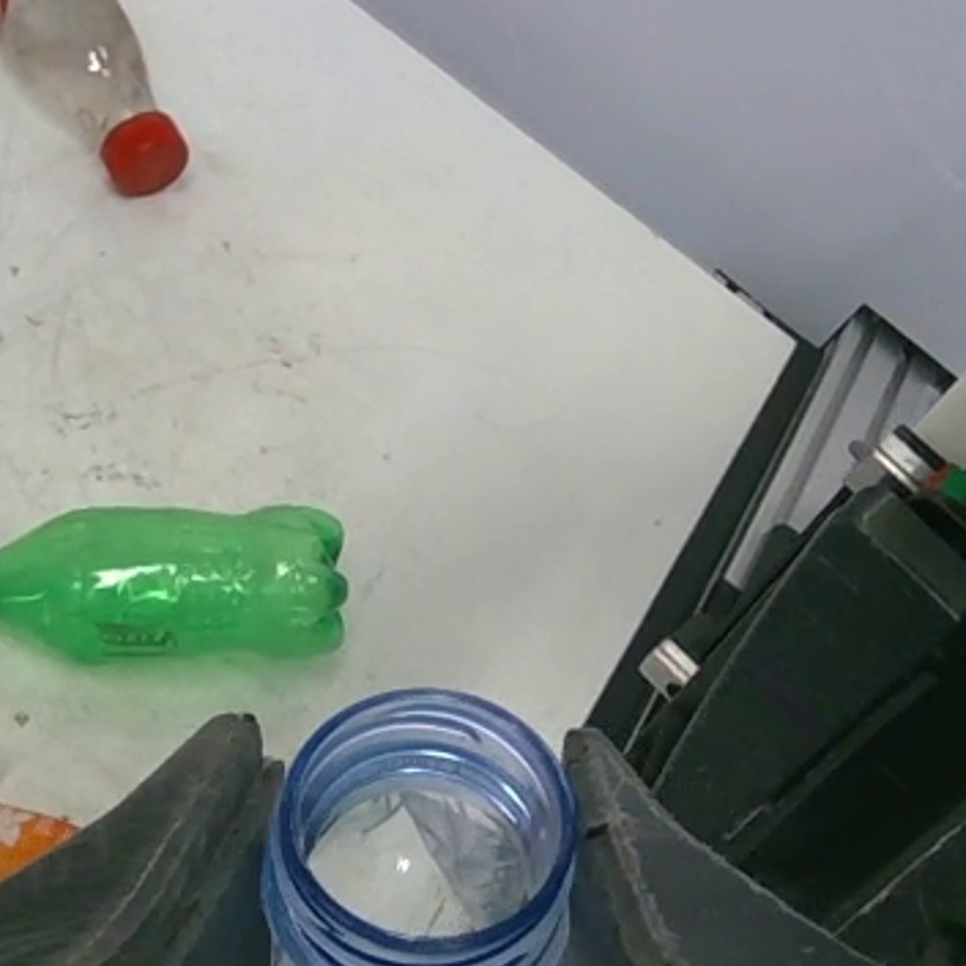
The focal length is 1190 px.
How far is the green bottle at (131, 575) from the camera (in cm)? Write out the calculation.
Actual span ~ 5.7 cm
Edge pixels: (131, 507), (131, 655)
Span in pixels = 655 - 507 = 148 px
Distance from the camera = focal length * actual span / span in pixels = 1190 * 5.7 / 148 = 45.8 cm
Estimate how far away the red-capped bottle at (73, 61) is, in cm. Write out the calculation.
Actual span ~ 6.0 cm
Edge pixels: (29, 87), (133, 27)
Span in pixels = sqrt((133 - 29)**2 + (87 - 27)**2) = 120 px
Distance from the camera = focal length * actual span / span in pixels = 1190 * 6.0 / 120 = 59.5 cm
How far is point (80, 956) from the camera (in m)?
0.076
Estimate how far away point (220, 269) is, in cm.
58.7
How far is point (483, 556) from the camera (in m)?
0.573
